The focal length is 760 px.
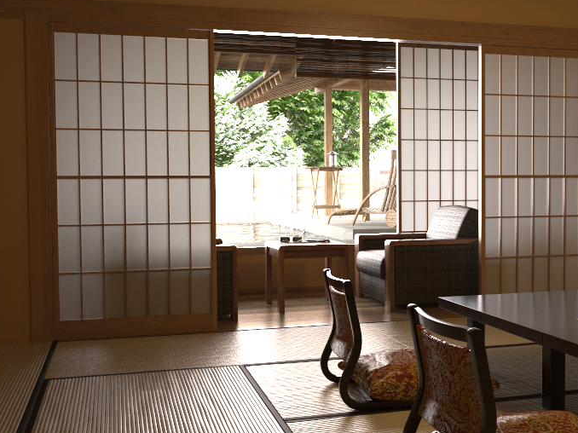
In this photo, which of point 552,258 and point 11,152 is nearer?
point 11,152

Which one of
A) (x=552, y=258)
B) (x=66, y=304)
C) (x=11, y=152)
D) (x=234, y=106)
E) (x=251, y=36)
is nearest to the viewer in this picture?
(x=11, y=152)

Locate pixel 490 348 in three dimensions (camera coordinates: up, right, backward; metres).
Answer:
(-0.76, 1.16, -4.27)

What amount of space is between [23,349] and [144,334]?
2.36 feet

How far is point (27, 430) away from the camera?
3.00m

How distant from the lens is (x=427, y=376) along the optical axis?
2.44 m

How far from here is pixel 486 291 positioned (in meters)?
7.99

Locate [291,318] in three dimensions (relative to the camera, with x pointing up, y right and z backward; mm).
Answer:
(-723, 17, -5378)

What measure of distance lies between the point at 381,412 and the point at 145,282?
4.82m

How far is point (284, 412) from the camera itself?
3.13 m

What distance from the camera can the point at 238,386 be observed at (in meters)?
3.57

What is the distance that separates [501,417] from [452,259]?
3.24 m

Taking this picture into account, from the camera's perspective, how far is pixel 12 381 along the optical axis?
149 inches

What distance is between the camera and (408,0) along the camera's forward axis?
5.15 meters

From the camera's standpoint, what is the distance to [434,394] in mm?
2347

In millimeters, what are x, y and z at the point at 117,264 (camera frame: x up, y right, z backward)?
(-505, -1791, -8077)

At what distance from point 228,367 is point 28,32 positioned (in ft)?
7.69

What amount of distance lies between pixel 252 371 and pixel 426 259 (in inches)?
86.3

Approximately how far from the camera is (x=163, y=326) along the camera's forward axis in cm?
488

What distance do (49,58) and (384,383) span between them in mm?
2919

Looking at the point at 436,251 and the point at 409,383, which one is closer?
the point at 409,383

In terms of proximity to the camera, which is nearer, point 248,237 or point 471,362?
point 471,362

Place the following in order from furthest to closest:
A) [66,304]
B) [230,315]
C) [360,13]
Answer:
1. [66,304]
2. [230,315]
3. [360,13]
